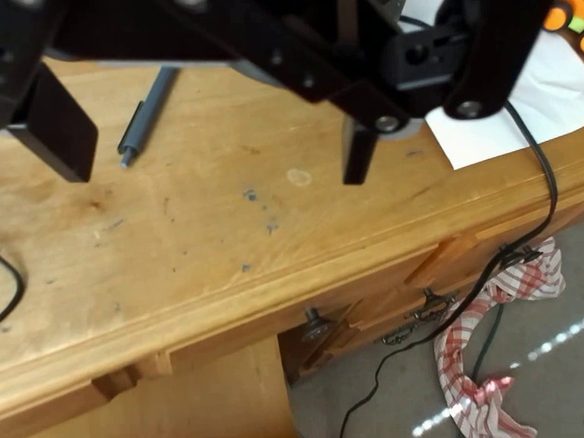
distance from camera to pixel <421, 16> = 413mm.
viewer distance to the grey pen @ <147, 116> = 300mm.
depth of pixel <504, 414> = 1030mm.
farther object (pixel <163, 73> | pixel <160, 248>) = Pixel <163, 73>.
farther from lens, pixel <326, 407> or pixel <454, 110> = Pixel <326, 407>.
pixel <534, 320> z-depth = 1160mm.
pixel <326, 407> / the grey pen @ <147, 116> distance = 867mm.
